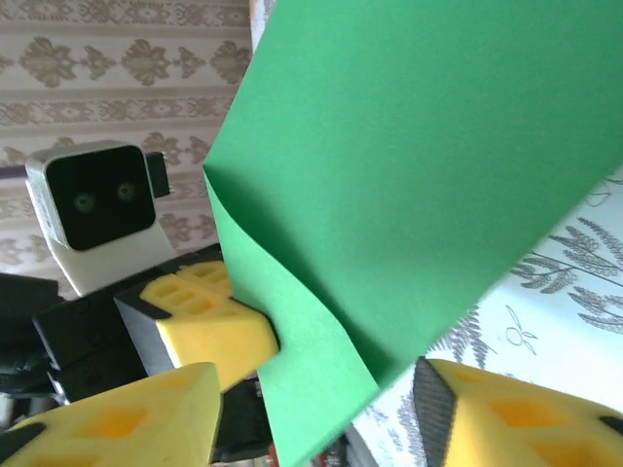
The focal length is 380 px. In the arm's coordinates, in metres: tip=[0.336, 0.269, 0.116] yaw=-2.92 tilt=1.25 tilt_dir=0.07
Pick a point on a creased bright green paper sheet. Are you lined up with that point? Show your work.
Creased bright green paper sheet: at (405, 141)
Going straight down, the gripper lands at: (393, 360)
Error right in the image ~ -0.002 m
Error up in the image ~ 0.055 m
Image right, in the arm's axes = (cos(yaw), sin(yaw)) = (cos(-2.92), sin(-2.92)) = (-0.976, -0.220)
Image up, in the arm's axes = (-sin(yaw), cos(yaw)) = (0.220, -0.976)
Move = error right * image right + error up * image up = -0.002 * (-0.976, -0.220) + 0.055 * (0.220, -0.976) = (0.014, -0.053) m
New position = tip + move = (0.336, 0.269) + (0.014, -0.053) = (0.350, 0.216) m
Length of the move = sqrt(0.014**2 + (-0.053)**2) = 0.055 m
Lined up (within 0.02 m)? 0.055 >= 0.02, so no
